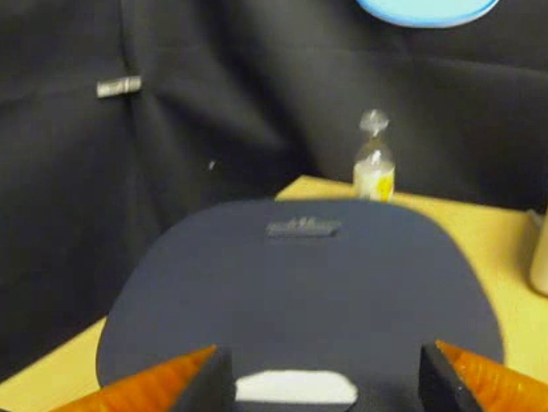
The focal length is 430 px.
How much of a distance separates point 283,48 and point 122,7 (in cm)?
41.5

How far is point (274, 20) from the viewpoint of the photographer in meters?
0.728

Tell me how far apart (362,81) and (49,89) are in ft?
2.051

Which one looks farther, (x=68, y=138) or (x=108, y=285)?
(x=108, y=285)

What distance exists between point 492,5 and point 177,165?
2.451ft

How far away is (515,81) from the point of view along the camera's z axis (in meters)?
0.596

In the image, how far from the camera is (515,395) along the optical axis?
100 millimetres

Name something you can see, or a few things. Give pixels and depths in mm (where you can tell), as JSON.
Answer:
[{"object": "bottle", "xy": [374, 168], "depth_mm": 597}, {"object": "rice cooker", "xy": [301, 298]}]

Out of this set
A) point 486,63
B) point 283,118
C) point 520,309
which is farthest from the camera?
point 283,118

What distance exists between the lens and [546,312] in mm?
424

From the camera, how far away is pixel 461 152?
689 millimetres

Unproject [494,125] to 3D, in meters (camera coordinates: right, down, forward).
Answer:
(0.376, -0.151, 0.643)

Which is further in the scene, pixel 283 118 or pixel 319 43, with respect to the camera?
pixel 283 118

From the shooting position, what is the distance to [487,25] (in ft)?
1.893

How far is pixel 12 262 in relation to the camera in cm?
75.1

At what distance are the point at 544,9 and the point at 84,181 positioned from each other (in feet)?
3.208

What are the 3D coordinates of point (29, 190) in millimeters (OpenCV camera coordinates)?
(-502, -20, 765)

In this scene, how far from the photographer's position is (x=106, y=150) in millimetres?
897
